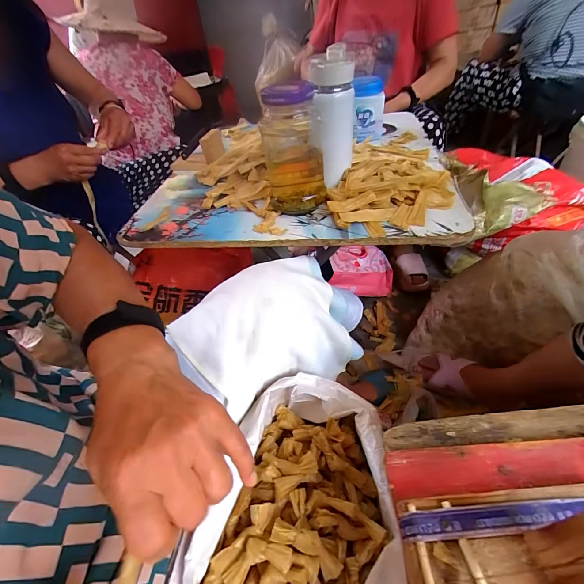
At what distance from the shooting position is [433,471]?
264mm

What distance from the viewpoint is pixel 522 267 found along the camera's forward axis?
66.4cm

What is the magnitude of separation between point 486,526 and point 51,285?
0.407m

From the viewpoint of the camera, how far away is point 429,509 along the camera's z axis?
22.8 cm

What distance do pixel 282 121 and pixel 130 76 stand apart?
1118 mm

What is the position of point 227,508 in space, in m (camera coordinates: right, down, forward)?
(-0.071, 0.239, 0.331)

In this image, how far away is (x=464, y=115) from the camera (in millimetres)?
1680

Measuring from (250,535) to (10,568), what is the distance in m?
0.210

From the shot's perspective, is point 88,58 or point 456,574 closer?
point 456,574

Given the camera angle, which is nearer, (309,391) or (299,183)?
(309,391)

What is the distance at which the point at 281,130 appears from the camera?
0.420 metres

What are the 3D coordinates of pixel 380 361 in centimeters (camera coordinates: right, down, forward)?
(23.3, 18.4, 79.5)

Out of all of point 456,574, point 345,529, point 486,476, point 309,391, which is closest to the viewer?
point 456,574

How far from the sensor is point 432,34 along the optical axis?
0.870m

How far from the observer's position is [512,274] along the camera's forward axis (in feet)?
2.239

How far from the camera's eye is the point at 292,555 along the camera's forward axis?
0.318 metres

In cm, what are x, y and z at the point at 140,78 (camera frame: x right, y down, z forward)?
(-58.1, -81.9, 115.4)

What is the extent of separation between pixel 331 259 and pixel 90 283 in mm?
661

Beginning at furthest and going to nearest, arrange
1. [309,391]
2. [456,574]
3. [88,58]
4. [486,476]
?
[88,58] > [309,391] > [486,476] > [456,574]

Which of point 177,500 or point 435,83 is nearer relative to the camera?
point 177,500

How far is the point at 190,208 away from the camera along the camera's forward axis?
1.829 feet

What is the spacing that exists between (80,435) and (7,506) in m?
0.062

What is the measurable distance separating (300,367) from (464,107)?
1.889 m
